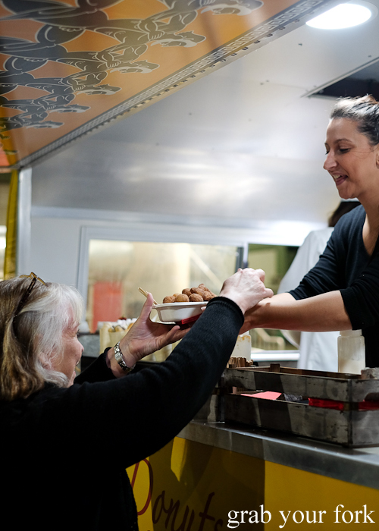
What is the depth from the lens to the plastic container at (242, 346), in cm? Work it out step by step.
Opposite edges: (248, 331), (247, 361)
Physical span across the view ≈ 10.0 cm
Span in pixels = sqrt((248 - 247)^2 + (361 - 331)^2) = 30 px
Focal length ≈ 550 px
Distance from the camera = focal length * physical span / span in pixels = 550 * 10.0 / 30 = 183.3 cm
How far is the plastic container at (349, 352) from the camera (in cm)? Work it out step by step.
Opposite edges: (351, 330), (351, 373)
Physical span across the view ≈ 12.6 cm
Span in pixels = 373 - 330 = 43 px
Distance from the camera = focal length * physical span / span in pixels = 550 * 12.6 / 43 = 161.2 cm
